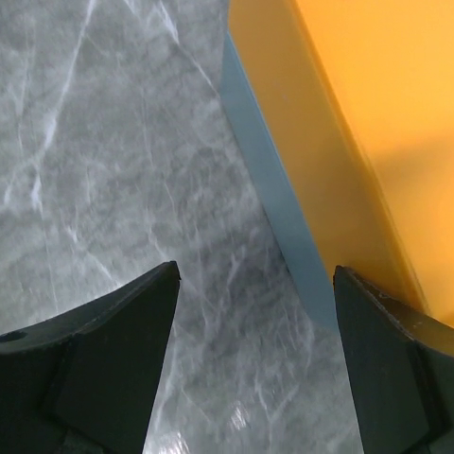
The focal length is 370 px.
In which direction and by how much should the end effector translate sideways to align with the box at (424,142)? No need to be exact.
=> Right by 6 cm.
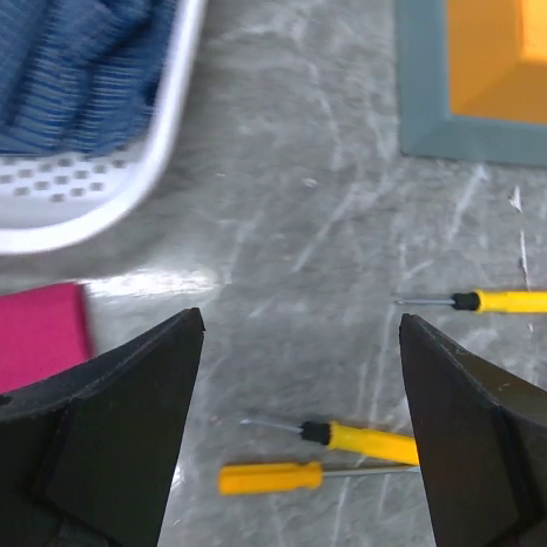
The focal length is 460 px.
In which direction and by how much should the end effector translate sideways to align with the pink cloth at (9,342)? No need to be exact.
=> Left by 17 cm.
